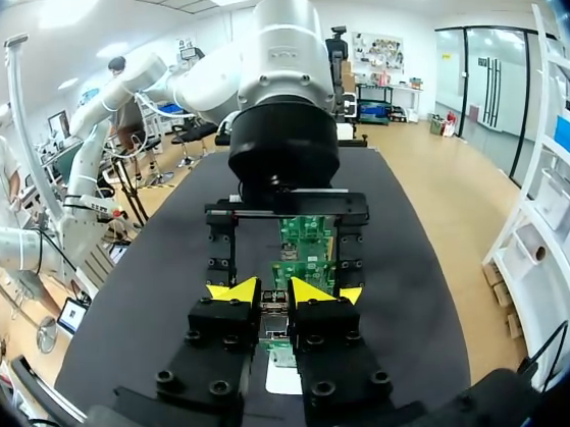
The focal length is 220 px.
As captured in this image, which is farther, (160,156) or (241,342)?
(160,156)

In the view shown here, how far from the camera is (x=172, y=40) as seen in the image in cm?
290.0

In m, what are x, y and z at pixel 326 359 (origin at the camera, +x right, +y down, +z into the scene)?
(0.014, 0.050, 0.060)

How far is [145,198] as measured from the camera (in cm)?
213.2

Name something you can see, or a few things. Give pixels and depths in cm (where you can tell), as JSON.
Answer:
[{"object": "module", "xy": [273, 316]}, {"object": "card", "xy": [305, 242], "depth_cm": 26.8}]

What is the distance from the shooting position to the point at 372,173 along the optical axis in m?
0.594

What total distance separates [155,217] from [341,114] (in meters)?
2.377

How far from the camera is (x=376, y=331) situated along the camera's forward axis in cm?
25.5

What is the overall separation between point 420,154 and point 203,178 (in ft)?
8.857

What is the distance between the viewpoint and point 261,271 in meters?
0.366

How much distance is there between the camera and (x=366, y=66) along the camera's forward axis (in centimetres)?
310.3

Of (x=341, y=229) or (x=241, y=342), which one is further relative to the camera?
(x=341, y=229)

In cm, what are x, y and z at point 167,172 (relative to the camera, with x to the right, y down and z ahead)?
(-159.0, -53.7, 257.9)

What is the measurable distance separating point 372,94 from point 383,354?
4232 mm

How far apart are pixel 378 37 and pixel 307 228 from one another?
14.439 feet

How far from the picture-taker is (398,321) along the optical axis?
0.852 ft

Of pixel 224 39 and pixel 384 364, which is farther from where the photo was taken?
pixel 224 39

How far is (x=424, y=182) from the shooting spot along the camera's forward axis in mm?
1820
